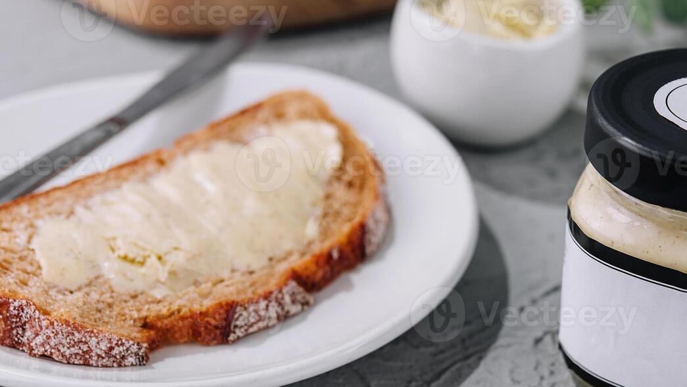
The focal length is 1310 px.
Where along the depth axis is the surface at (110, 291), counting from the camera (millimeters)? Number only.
364
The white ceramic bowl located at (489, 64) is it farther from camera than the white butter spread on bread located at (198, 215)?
Yes
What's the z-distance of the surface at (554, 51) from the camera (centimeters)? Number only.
46.1
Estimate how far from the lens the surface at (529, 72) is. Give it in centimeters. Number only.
46.0
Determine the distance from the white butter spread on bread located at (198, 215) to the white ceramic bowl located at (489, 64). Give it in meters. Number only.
0.126
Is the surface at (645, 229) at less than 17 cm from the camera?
No
